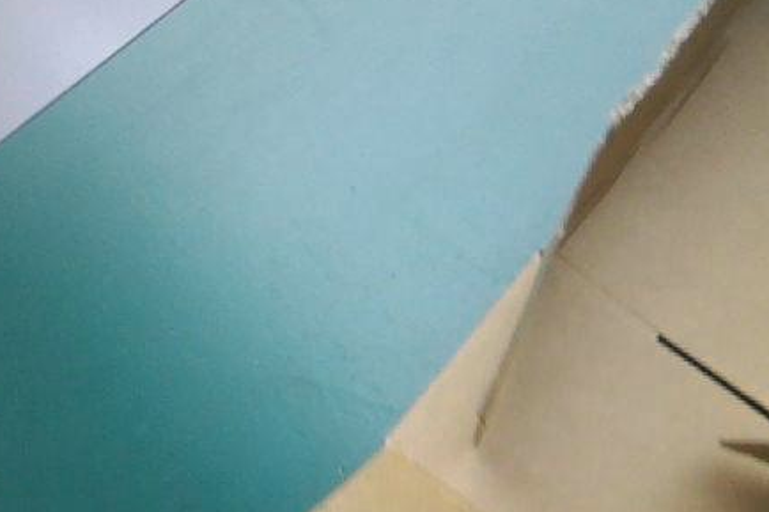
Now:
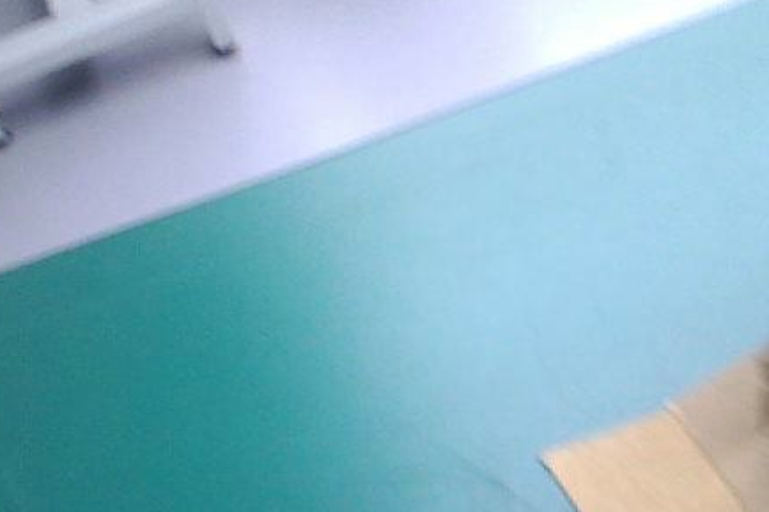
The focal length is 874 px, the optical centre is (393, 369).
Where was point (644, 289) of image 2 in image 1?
[382, 134]
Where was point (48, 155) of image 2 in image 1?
out of view
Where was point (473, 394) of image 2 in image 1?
[257, 293]
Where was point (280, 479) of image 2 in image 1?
[101, 442]
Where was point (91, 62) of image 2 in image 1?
out of view
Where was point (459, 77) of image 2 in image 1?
out of view
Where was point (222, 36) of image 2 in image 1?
out of view
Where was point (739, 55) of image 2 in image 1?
out of view
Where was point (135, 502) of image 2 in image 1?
out of view
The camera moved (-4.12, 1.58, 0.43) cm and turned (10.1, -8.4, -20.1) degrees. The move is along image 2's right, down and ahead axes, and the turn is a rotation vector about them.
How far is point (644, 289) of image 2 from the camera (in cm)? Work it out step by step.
In image 1: (382, 134)
Lens distortion: small
Corrected for the turn = (382, 134) rotated by (-10.1, 8.4, 20.1) degrees = (561, 321)
Shift in x = 561 - 644 = -83 px
Pixels from centre = 561 - 393 = 168 px
Depth = (focal length * move right - pixels from centre * move ahead) / shift = (874 * (-4.12) - 168 * 0.43) / (-83) = (-3600.88 - 72.24) / (-83) = -3673.12 / (-83) = 44.3 cm
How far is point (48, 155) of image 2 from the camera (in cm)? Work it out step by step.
In image 1: out of view, so can't triangulate
Depth ≈ 180.6 cm
